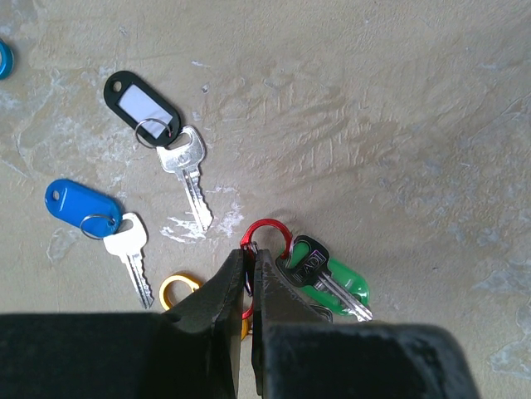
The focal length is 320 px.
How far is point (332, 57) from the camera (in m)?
0.149
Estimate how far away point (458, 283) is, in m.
0.148
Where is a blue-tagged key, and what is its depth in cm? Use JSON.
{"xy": [72, 203], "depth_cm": 17.6}
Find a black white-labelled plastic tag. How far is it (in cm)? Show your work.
Location: (128, 95)
Opposite edges: (128, 124), (156, 92)
Size in pixels = √((156 - 128)² + (124 - 92)²) = 43 px
Physical size ≈ 2.2 cm
Distance from the camera = focal length · physical size / size in pixels = 320 · 2.2 / 43 = 16.4 cm
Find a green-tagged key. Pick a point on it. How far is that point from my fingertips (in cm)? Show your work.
Where the fingertips would meet: at (251, 256), depth ≈ 14.8 cm
Green-tagged key: at (323, 278), depth ≈ 15.6 cm
Forward = object depth - fingertip depth = 15.6 - 14.8 = 0.8 cm
Right of the fingertips ≈ 3.4 cm
Down from the fingertips ≈ 1.2 cm
Total distance = √(forward² + right² + down²) = √(0.8² + 3.4² + 1.2²) = 3.7 cm
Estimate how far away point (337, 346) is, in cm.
3.1
